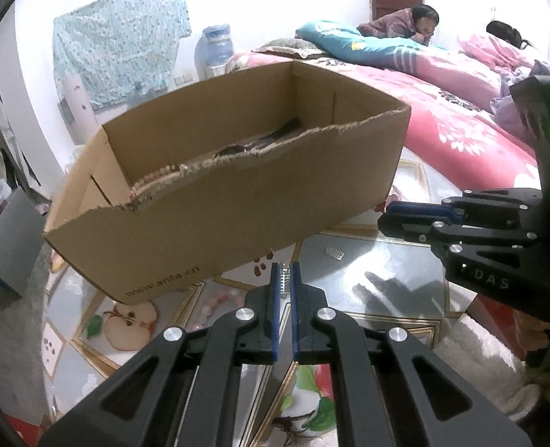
Operator: What is the depth value of the surface at (210, 173) in cm? No need to be exact.
Robot: ~12 centimetres
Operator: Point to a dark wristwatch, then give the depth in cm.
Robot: I can't tell, because I don't see any dark wristwatch.
Operator: What's the depth of the surface at (249, 272) in this frame in cm? No need to be exact.
Robot: ~20 centimetres
Operator: Find the counter. Give the pixel, then the depth in cm.
Robot: (389, 274), 18 centimetres
